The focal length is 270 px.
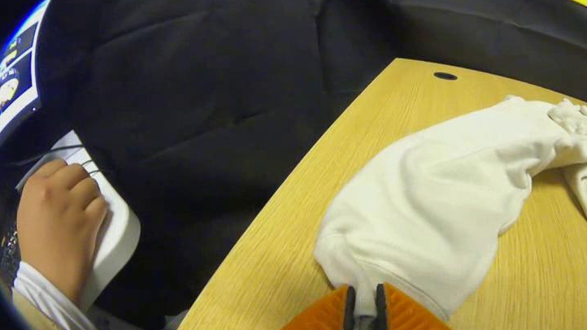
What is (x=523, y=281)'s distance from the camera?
4.03 inches

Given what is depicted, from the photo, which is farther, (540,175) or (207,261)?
(207,261)

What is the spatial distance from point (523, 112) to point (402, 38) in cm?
45.3

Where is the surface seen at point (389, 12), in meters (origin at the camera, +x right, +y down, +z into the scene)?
(0.217, -0.475, 0.555)

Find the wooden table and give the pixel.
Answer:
(567, 310)

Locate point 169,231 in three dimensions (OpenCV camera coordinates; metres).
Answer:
(-0.404, 0.216, 0.730)

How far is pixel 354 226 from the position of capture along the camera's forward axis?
165 mm

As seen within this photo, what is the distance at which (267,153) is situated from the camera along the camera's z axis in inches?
30.07

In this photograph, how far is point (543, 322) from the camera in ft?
0.238

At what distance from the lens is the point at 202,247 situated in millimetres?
817

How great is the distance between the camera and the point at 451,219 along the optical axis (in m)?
0.148

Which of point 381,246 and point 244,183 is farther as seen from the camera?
point 244,183

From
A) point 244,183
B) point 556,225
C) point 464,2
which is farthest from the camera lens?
point 244,183

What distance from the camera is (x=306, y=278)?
0.156 metres

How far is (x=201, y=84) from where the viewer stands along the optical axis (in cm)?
58.1

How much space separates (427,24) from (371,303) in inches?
28.08

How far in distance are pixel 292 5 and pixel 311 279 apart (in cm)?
69.9

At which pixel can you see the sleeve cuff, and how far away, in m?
(348,268), 0.140 m

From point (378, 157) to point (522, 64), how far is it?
24.50 inches
